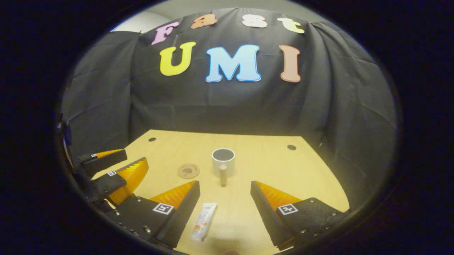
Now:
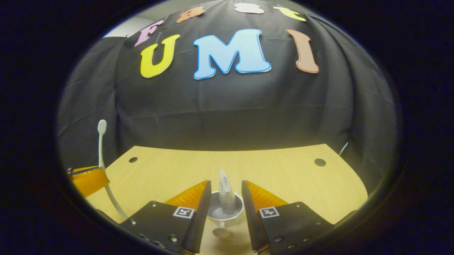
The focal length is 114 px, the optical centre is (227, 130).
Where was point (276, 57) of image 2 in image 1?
[266, 70]
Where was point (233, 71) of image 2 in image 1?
[234, 79]
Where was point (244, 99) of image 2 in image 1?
[240, 99]
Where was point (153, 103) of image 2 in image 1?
[170, 96]
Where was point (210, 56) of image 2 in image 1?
[218, 65]
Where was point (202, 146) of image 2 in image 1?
[206, 131]
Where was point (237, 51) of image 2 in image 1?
[238, 64]
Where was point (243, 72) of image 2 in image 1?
[241, 80]
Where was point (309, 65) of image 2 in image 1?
[291, 76]
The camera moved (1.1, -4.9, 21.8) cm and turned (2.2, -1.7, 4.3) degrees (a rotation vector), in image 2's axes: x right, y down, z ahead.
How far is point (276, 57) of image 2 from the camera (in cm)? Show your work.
In image 1: (266, 70)
Lens distortion: too large to triangulate
Estimated depth: about 36.6 cm
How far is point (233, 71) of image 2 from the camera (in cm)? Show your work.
In image 1: (234, 79)
Lens distortion: too large to triangulate
Estimated depth: about 43.0 cm
